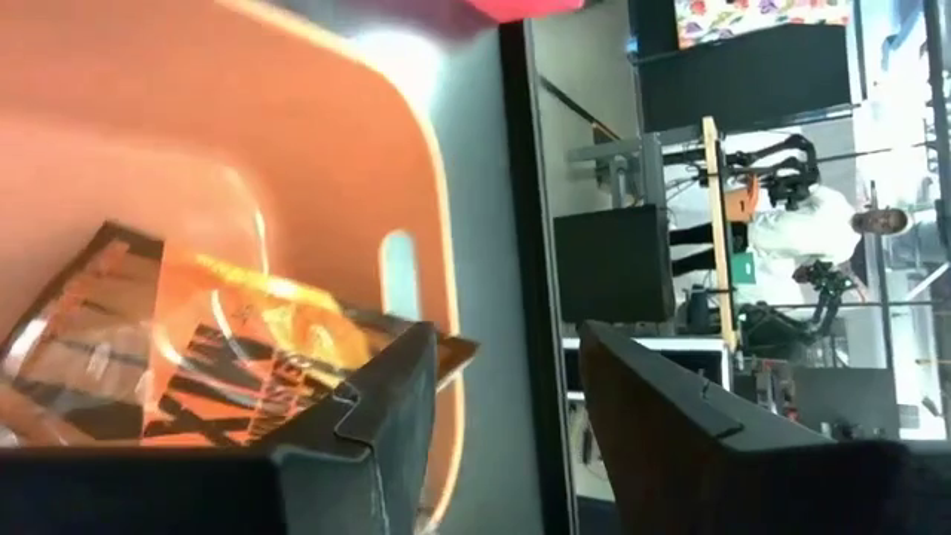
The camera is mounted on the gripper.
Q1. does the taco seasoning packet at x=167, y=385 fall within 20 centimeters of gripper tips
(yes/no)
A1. yes

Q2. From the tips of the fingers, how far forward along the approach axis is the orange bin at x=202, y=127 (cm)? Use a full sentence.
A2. In the gripper's forward direction, the gap from the tips to the orange bin at x=202, y=127 measures 6.0 centimeters.

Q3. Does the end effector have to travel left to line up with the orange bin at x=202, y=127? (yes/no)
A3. yes

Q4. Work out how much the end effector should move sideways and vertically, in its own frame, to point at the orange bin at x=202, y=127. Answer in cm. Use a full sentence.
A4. The sideways and vertical offset from the gripper's axis to the orange bin at x=202, y=127 is 9.7 centimeters left and 4.3 centimeters up.

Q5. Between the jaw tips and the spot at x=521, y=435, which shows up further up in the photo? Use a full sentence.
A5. In the photo, the jaw tips appear further up.

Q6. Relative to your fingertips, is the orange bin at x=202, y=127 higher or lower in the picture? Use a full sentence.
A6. The orange bin at x=202, y=127 is higher in the picture.

